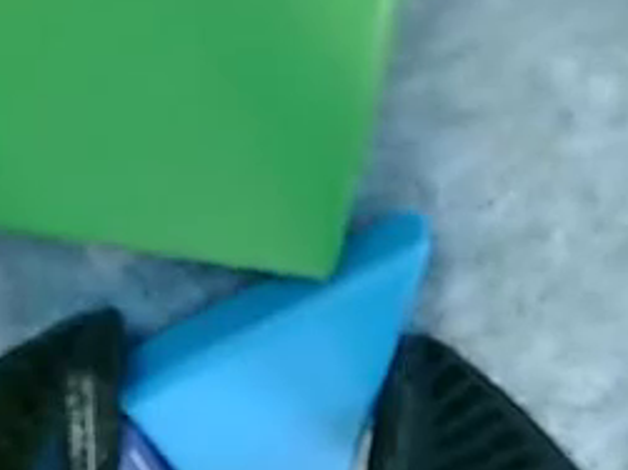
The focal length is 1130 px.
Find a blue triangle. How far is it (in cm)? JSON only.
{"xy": [253, 396], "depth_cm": 12.1}
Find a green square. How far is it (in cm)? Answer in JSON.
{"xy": [176, 11], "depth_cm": 9.8}
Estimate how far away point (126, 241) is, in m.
0.110
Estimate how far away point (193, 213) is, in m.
0.108
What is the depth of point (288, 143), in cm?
10.4
